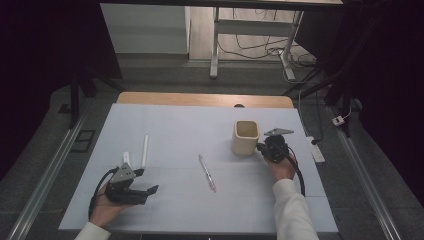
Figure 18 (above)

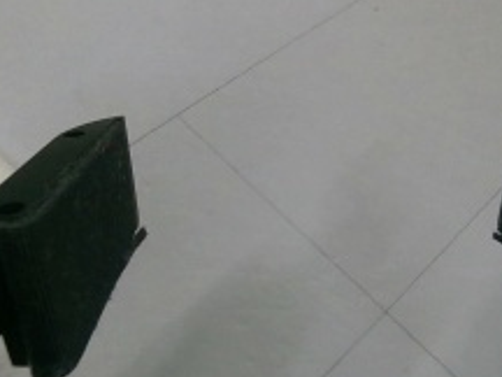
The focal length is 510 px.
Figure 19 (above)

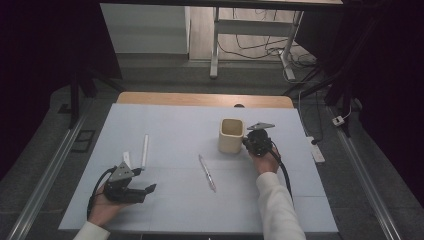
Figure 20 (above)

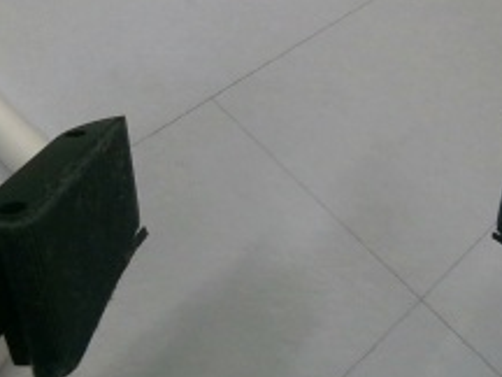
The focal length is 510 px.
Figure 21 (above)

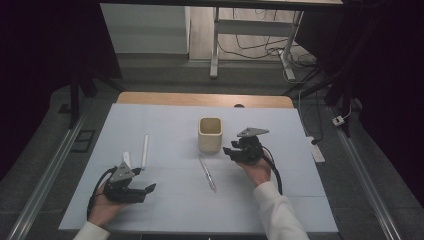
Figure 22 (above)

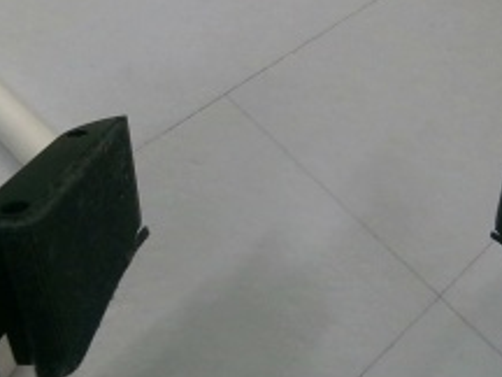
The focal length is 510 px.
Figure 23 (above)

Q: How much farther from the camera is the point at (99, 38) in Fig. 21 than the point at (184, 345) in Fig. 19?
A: 5.3 cm
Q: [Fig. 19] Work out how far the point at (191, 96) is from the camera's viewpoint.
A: ~17.7 cm
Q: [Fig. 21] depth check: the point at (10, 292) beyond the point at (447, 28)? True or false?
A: false
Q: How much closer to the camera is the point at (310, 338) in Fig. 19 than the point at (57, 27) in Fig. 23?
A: 5.4 cm
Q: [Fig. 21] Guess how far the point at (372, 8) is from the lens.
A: ~19.5 cm
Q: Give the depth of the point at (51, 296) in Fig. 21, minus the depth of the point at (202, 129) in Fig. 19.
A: -9.5 cm
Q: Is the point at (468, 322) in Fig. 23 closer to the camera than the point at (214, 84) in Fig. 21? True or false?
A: true
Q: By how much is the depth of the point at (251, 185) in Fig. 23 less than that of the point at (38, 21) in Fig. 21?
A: 3.7 cm
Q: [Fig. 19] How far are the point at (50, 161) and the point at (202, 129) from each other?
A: ~8.6 cm
